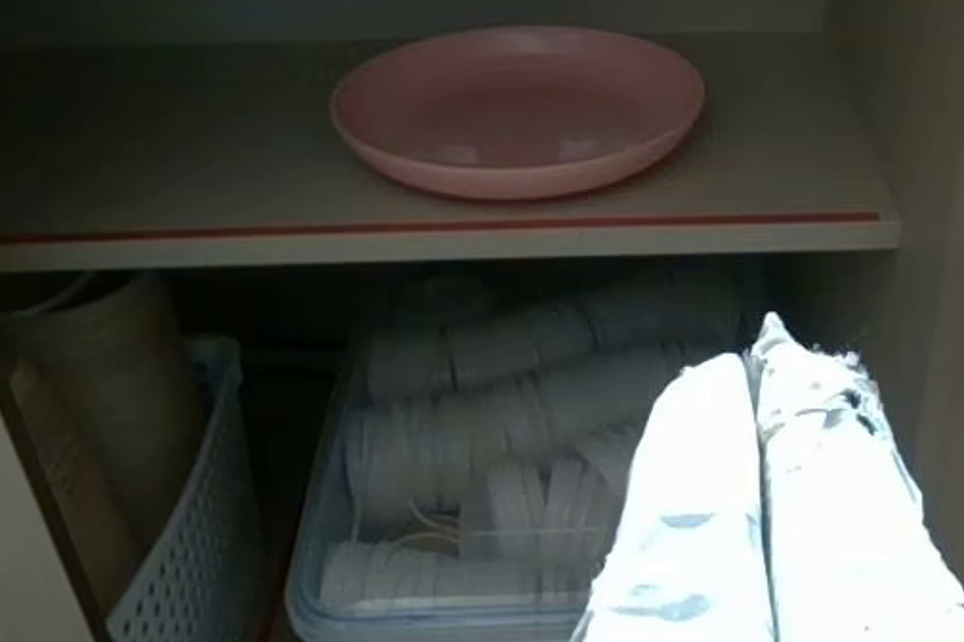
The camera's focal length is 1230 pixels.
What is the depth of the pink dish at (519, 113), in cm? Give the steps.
True size ≈ 19.4 cm
Opposite edges: (331, 113), (697, 113)
Apparent size = 697 - 331 = 366 px
Depth = focal length · true size / apparent size = 1230 · 19.4 / 366 = 65.2 cm
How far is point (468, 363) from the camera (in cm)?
87.3
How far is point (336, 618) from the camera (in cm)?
67.3
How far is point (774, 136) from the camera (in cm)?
67.6
